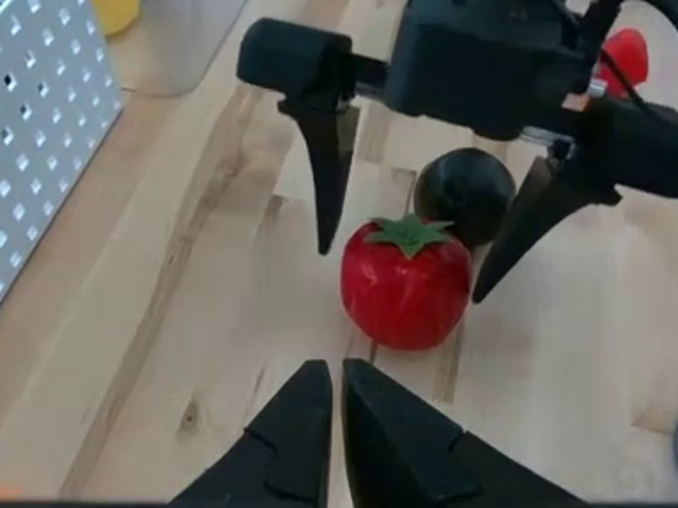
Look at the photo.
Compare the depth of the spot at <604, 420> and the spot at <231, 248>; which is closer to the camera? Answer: The spot at <604, 420>
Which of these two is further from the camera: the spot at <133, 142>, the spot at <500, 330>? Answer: The spot at <133, 142>
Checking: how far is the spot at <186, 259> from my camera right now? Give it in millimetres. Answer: 338 millimeters
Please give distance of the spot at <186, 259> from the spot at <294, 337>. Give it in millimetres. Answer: 83 millimeters
